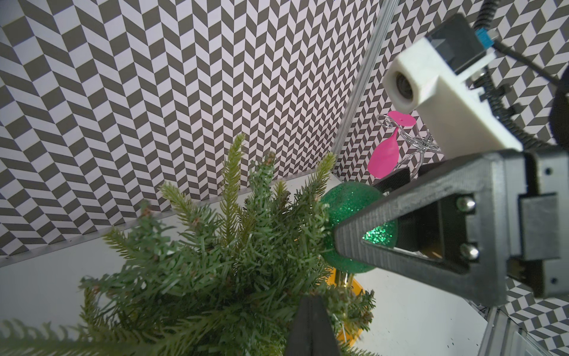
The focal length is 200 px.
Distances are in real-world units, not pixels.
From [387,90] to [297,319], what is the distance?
15.3cm

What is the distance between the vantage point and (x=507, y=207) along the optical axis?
8.3cm

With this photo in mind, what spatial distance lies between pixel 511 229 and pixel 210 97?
490 mm

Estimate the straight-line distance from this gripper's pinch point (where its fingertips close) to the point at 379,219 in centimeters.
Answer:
5.4

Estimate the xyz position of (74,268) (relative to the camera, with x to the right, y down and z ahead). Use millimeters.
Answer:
(-448, 152, 399)

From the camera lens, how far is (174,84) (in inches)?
15.05

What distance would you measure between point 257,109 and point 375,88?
0.40m

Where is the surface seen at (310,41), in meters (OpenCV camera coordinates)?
(0.035, -0.335, 0.491)

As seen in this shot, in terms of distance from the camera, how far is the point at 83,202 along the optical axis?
0.41m

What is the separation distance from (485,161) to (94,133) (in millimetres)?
526

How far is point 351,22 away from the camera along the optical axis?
1.727 feet

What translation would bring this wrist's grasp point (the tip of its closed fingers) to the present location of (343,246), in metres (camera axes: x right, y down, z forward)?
(0.024, -0.021, 0.008)

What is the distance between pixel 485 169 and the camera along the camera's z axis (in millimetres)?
83

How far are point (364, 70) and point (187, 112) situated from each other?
1.764 feet

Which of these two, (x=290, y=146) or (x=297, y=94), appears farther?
(x=290, y=146)

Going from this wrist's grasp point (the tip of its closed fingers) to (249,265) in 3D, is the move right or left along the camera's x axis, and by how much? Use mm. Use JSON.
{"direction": "left", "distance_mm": 31}

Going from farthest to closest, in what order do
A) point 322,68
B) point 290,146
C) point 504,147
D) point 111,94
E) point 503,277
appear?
point 290,146 → point 322,68 → point 111,94 → point 504,147 → point 503,277

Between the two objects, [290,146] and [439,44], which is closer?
[439,44]

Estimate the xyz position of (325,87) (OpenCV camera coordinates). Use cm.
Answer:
(9.0, -28.5, 61.2)

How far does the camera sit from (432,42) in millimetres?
120

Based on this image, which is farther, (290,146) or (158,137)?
(290,146)

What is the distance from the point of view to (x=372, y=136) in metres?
0.71

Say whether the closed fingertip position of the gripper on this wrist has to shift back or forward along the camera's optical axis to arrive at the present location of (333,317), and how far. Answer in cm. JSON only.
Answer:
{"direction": "forward", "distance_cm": 2.6}

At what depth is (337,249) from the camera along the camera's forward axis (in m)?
0.10

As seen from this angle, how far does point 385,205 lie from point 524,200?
5.4 centimetres

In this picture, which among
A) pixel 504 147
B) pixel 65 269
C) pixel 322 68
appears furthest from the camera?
pixel 322 68

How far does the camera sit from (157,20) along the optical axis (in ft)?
1.04
